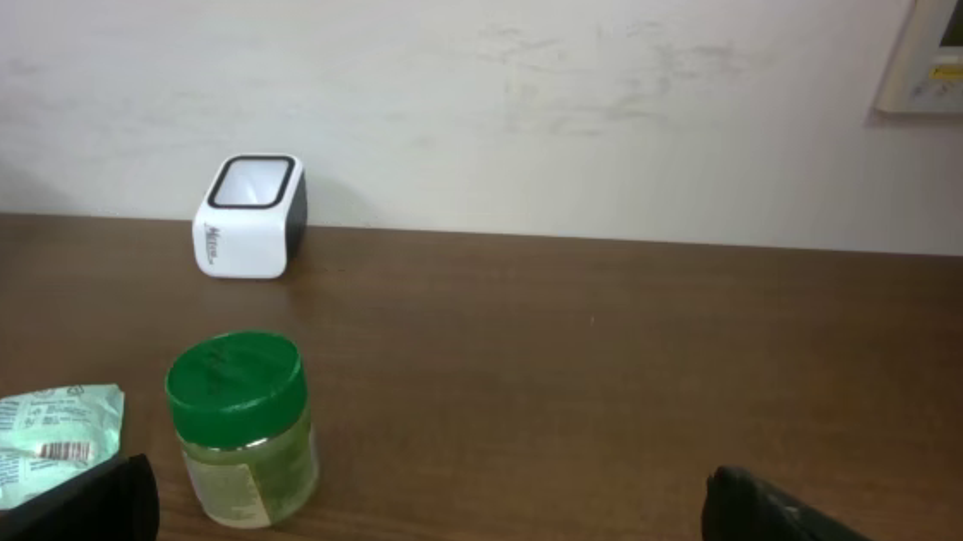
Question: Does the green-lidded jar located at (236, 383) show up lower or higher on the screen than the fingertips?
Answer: The green-lidded jar located at (236, 383) is higher in the picture.

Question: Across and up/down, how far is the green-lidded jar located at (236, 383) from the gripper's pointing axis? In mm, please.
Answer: The sideways and vertical offset from the gripper's axis to the green-lidded jar located at (236, 383) is 85 mm left and 78 mm down.

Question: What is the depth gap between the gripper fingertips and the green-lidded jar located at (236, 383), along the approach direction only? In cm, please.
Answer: Only counting the approach direction, the green-lidded jar located at (236, 383) is forward of the fingertip plane by 14.7 cm.

